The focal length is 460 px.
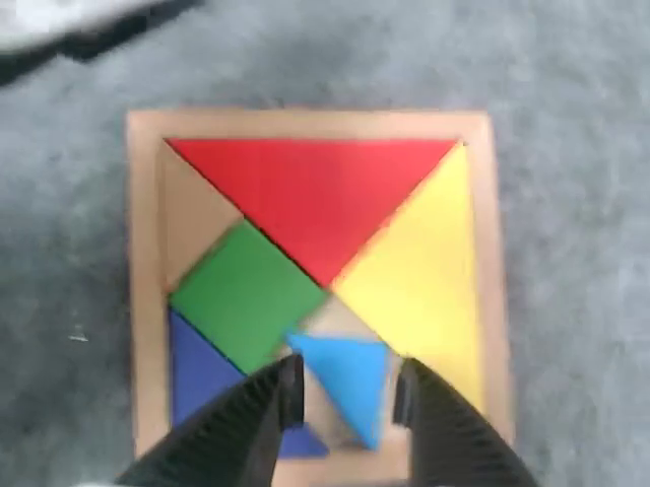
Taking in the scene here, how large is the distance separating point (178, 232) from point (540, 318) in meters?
0.125

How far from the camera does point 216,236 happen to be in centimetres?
13.9

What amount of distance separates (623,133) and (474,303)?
7.8 cm

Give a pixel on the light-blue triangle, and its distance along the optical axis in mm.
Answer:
[344,395], 150 mm

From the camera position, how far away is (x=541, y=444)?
168 millimetres

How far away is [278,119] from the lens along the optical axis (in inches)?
5.49

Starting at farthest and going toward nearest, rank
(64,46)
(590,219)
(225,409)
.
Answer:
(590,219)
(64,46)
(225,409)

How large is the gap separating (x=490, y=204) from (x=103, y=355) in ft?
0.428

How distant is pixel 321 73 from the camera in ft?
0.460

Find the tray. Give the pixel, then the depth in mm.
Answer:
(142, 265), 136 mm

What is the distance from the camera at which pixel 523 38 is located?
0.147 meters

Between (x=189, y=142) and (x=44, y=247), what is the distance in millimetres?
52

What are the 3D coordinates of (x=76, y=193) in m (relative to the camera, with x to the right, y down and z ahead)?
(-0.075, -0.015, 0.133)

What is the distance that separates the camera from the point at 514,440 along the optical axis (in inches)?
6.52

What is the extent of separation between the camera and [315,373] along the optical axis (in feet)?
0.486

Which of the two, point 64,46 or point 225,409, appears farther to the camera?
point 64,46

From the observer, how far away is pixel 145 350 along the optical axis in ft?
0.444

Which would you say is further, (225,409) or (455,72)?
(455,72)

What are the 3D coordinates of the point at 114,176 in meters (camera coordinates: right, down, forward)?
(-0.064, -0.020, 0.134)
